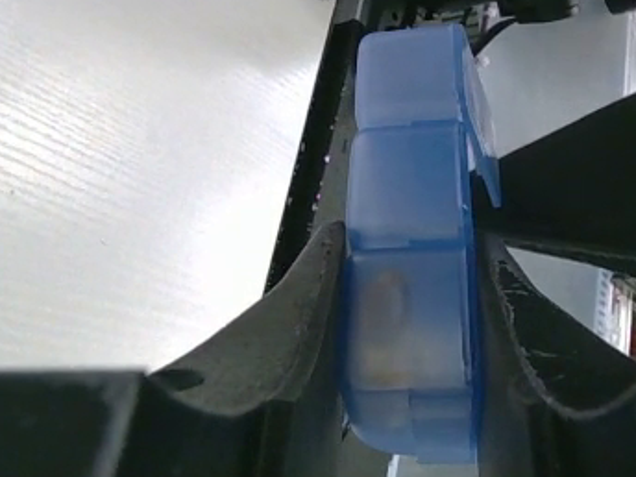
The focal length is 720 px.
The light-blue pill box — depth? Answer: The range from the camera to the light-blue pill box is 12.0 centimetres.
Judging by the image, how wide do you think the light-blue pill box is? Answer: The true width of the light-blue pill box is 2.3 centimetres.
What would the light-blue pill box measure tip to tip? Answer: Physically, the light-blue pill box is about 8.6 centimetres in length.
